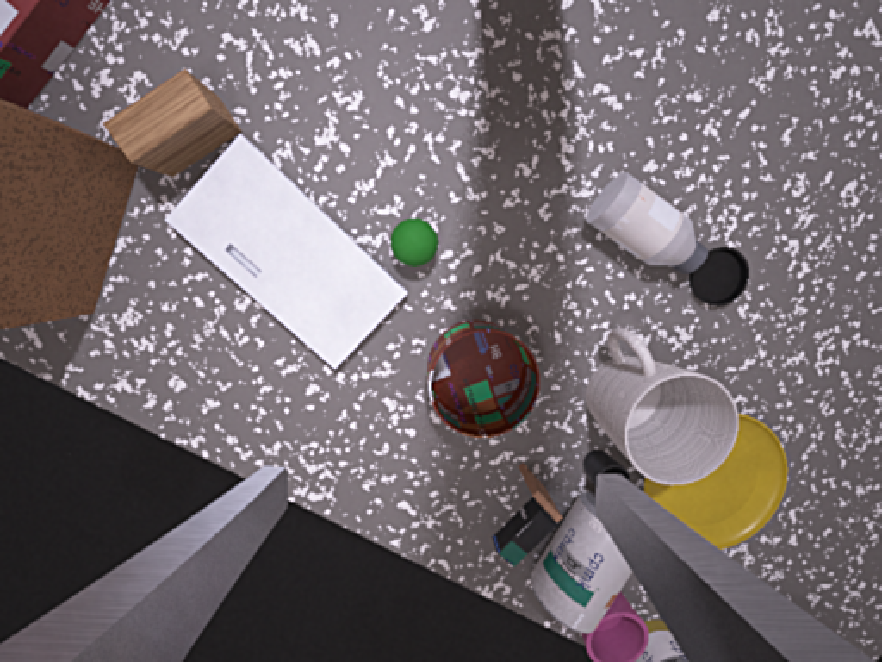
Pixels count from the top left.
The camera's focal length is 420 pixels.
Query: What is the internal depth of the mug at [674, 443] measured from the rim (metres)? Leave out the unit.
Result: 0.092
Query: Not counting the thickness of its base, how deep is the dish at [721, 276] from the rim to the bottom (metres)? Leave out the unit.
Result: 0.007
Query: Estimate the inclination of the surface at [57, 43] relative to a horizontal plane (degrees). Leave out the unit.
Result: 90
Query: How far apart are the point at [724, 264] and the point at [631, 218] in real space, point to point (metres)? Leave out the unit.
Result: 0.139
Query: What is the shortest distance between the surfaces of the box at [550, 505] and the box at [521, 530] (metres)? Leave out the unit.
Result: 0.009
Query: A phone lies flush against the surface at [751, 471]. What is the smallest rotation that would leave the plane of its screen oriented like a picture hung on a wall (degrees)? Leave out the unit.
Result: 88
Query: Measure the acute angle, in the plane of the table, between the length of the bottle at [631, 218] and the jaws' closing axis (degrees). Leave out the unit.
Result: 31
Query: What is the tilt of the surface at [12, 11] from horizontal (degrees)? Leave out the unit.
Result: 0
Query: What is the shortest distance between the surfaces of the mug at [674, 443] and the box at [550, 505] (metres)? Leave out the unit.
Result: 0.081
